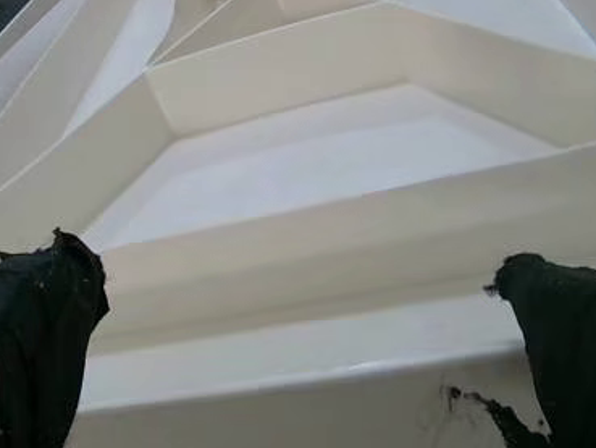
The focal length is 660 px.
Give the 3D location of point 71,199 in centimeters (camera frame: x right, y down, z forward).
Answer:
(-7.6, -0.8, 21.7)

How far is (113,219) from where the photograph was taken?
22.2cm

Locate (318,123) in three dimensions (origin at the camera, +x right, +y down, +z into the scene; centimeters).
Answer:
(0.7, -3.5, 22.9)

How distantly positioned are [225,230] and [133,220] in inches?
3.24

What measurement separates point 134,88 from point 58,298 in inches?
6.49

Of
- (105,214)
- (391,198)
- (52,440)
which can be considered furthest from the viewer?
(105,214)

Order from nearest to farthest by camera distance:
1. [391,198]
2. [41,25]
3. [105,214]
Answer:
[391,198], [105,214], [41,25]

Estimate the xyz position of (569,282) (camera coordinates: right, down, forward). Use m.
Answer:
(0.035, 0.008, 0.088)

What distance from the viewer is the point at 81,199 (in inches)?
8.74

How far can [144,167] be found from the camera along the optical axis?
24.0 centimetres

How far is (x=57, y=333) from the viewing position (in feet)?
0.271

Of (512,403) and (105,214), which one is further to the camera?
(105,214)

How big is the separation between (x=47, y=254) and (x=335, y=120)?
0.490 feet

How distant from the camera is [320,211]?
140 mm

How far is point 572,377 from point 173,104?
0.190 metres

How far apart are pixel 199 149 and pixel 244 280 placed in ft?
0.331

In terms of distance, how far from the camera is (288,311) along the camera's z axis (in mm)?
156

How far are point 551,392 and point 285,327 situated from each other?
0.240 feet

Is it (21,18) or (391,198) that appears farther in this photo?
(21,18)

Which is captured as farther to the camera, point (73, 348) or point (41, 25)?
point (41, 25)

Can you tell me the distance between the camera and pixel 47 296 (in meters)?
0.082

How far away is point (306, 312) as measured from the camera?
0.154 m

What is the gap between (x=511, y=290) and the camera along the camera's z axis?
4.00 inches
